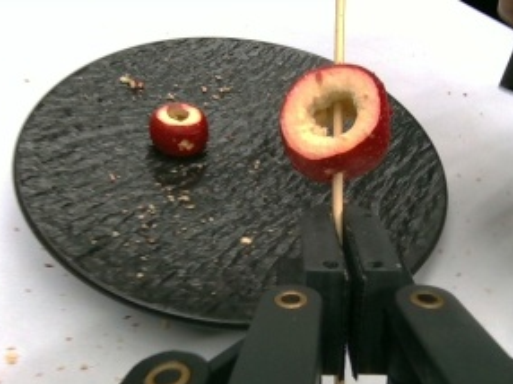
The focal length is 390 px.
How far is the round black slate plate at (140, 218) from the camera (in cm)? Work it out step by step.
Actual size ~ 12.9 cm
Edges: (15, 181), (305, 181)
Size in pixels = 305 - 15 = 290 px
Depth = focal length * actual size / size in pixels = 390 * 12.9 / 290 = 17.3 cm
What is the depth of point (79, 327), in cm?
14.6
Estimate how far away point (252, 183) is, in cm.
20.0
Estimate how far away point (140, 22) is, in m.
0.305
